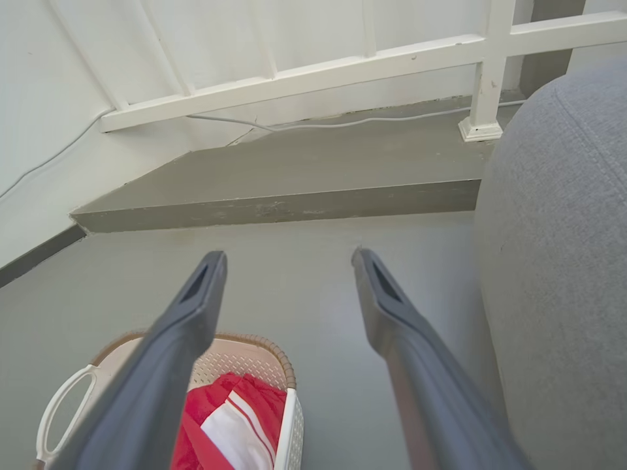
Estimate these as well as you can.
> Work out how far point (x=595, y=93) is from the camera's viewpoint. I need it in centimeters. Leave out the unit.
25.5
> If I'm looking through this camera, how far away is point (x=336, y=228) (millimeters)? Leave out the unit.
663
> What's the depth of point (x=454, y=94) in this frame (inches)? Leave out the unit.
31.2
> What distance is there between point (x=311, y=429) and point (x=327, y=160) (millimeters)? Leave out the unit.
513
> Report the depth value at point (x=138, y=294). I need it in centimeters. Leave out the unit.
64.1
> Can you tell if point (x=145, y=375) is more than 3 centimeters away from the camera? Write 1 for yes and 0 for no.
1
